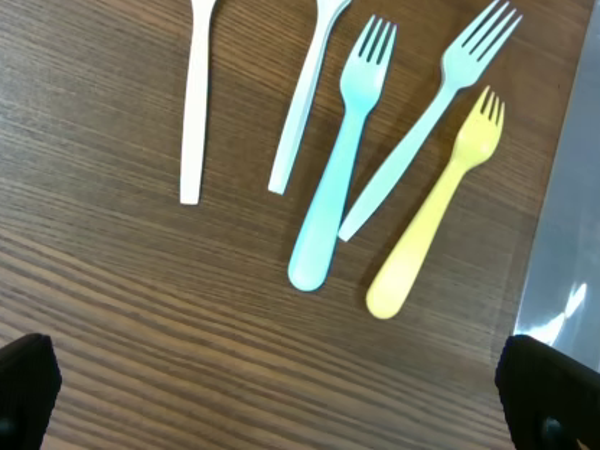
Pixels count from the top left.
Query: You're trying to reach the white handle near (299, 111). Move left or right?
Result: Right, that's it.
Query: How far forward of the tool tip is the white handle near (299, 111), along the tool axis?
Result: About 18.4 centimeters.
